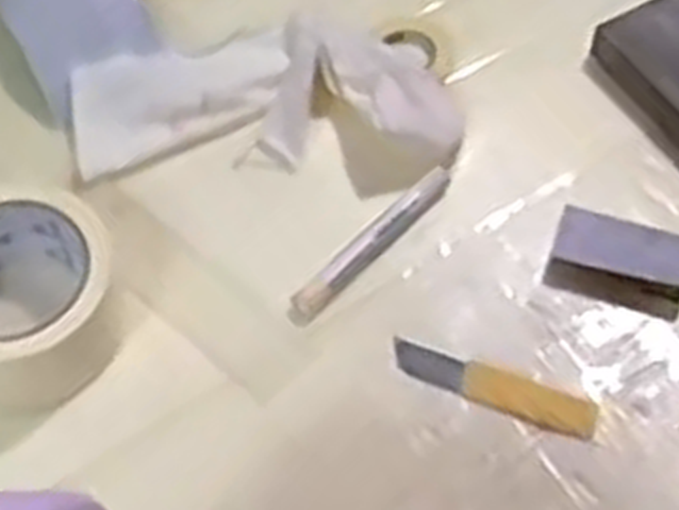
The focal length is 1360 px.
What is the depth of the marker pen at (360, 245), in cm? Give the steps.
Edges: (291, 318), (451, 168)
Real size across the view: about 11.2 cm
Apparent size = sqrt((451 - 291)^2 + (318 - 168)^2) = 219 px
Distance from the camera = focal length * real size / apparent size = 1360 * 11.2 / 219 = 69.6 cm
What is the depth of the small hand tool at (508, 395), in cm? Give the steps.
Edges: (394, 351), (596, 425)
Real size across the view: about 10.3 cm
Apparent size = sqrt((596 - 394)^2 + (425 - 351)^2) = 215 px
Distance from the camera = focal length * real size / apparent size = 1360 * 10.3 / 215 = 65.2 cm
